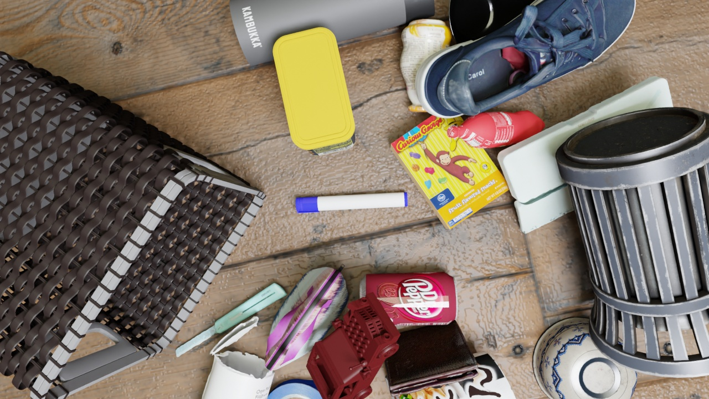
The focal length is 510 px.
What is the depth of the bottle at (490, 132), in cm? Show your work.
Endpoints: (446, 131), (544, 127)
True size: about 11.6 cm
Size in the image = sqrt((544 - 446)^2 + (131 - 127)^2) = 98 px
Distance = focal length * true size / size in the image = 510 * 11.6 / 98 = 60.4 cm
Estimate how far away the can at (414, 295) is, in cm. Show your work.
Endpoints: (360, 297), (456, 295)
True size: about 11.7 cm
Size in the image = sqrt((456 - 360)^2 + (297 - 295)^2) = 96 px
Distance = focal length * true size / size in the image = 510 * 11.7 / 96 = 62.2 cm
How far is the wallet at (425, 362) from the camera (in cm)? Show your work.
Endpoints: (386, 376), (474, 356)
True size: about 10.5 cm
Size in the image = sqrt((474 - 386)^2 + (376 - 356)^2) = 90 px
Distance = focal length * true size / size in the image = 510 * 10.5 / 90 = 59.5 cm
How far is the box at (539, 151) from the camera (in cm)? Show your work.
Endpoints: (507, 185), (672, 104)
True size: about 21.4 cm
Size in the image = sqrt((672 - 507)^2 + (185 - 104)^2) = 184 px
Distance = focal length * true size / size in the image = 510 * 21.4 / 184 = 59.3 cm
